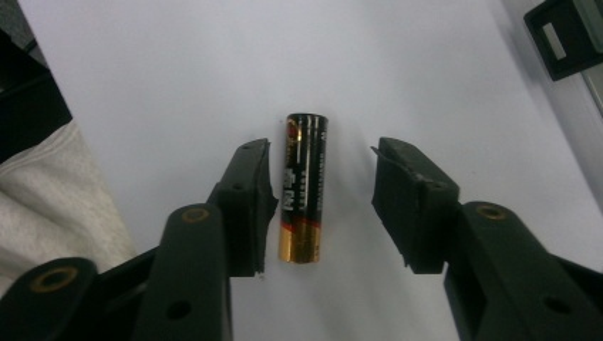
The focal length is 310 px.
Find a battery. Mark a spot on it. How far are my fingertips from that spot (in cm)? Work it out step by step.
Where the fingertips would meet: at (325, 188), depth ≈ 11.2 cm
Battery: at (306, 124), depth ≈ 10.1 cm
Forward = object depth - fingertip depth = 10.1 - 11.2 = -1.1 cm
Right of the fingertips ≈ -0.7 cm
Down from the fingertips ≈ -2.2 cm
Total distance = sqrt(forward^2 + right^2 + down^2) = sqrt((-1.1)^2 + (-0.7)^2 + (-2.2)^2) = 2.6 cm
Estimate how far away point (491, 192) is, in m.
0.114
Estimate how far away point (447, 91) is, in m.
0.114
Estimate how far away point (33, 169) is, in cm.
24.9
